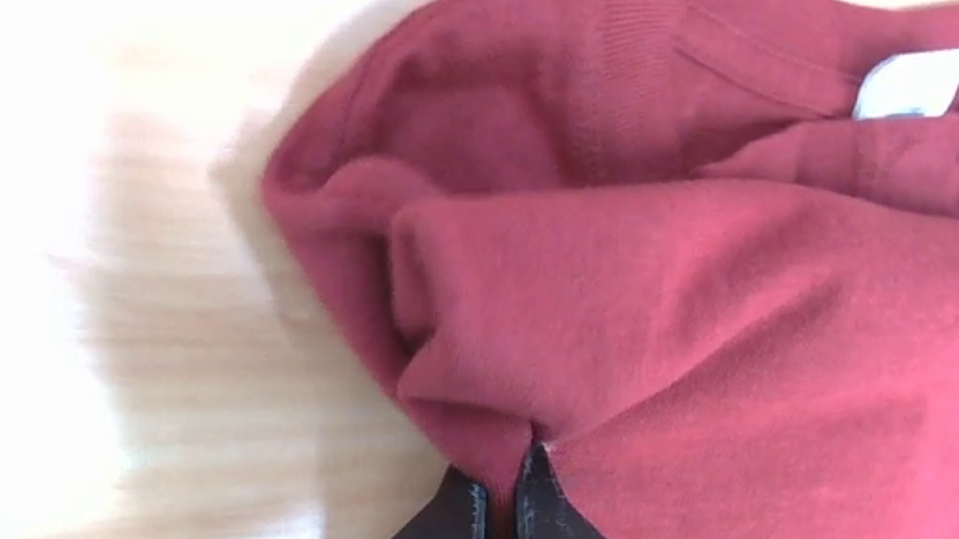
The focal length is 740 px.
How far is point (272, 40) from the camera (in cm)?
12.1
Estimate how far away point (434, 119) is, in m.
0.135
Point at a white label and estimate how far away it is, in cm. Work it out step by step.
Location: (912, 83)
Edges: (912, 54), (915, 116)
Size in pixels = sqrt((915 - 912)^2 + (116 - 54)^2) = 62 px
Actual size: about 1.4 cm
Distance from the camera = focal length * actual size / size in pixels = 740 * 1.4 / 62 = 16.7 cm
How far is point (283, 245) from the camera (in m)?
0.131
